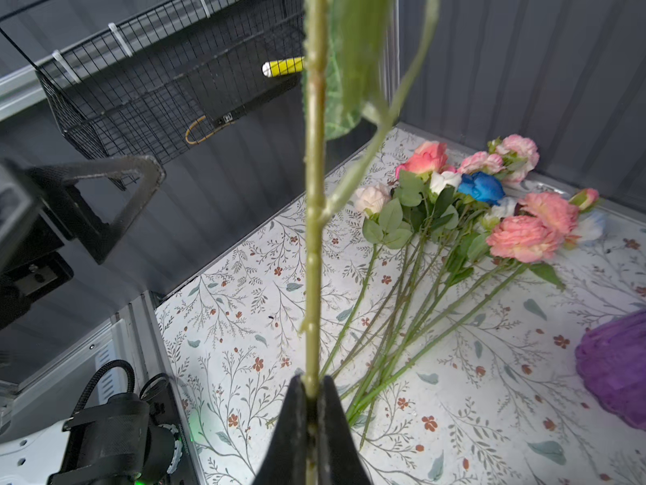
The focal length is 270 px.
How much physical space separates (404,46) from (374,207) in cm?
37.6

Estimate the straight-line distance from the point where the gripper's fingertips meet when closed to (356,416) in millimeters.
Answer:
318

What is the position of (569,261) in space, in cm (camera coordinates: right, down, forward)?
(37.1, 2.6, 42.5)

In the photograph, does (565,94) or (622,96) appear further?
(565,94)

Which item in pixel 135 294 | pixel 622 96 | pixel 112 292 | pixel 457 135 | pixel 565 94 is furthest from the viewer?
pixel 457 135

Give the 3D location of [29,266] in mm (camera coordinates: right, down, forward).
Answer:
(-177, 14, 156)

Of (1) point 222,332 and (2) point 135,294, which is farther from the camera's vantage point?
(2) point 135,294

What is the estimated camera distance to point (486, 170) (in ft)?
1.646

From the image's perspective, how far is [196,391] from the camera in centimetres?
43.5

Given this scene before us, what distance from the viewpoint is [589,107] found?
0.437 metres

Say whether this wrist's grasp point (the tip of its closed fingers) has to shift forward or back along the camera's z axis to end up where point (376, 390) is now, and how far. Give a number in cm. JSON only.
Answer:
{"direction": "forward", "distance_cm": 27.4}

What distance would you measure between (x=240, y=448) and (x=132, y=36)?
1.803 feet

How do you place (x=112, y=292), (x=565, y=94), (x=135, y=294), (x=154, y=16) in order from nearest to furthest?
(x=154, y=16) < (x=565, y=94) < (x=112, y=292) < (x=135, y=294)

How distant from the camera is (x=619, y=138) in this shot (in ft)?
1.414

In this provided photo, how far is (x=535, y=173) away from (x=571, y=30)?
0.732 ft

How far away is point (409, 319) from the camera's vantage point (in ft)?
1.401

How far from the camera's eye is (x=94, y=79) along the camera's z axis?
0.358m

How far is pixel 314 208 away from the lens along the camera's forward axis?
0.085 metres

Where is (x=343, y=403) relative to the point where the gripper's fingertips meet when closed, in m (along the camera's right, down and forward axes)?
(0.032, 0.159, 0.286)

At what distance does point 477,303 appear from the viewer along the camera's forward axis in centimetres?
41.9

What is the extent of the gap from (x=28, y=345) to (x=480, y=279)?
814 mm

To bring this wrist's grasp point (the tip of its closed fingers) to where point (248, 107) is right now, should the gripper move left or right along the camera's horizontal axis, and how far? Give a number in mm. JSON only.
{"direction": "left", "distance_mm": 99}

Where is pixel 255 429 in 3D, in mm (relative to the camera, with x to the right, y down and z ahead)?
(-96, 248, 387)

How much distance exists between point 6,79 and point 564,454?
76.8 cm

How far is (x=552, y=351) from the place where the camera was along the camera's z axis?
1.202 ft

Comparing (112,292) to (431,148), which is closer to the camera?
(431,148)

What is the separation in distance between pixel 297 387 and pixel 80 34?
487 millimetres
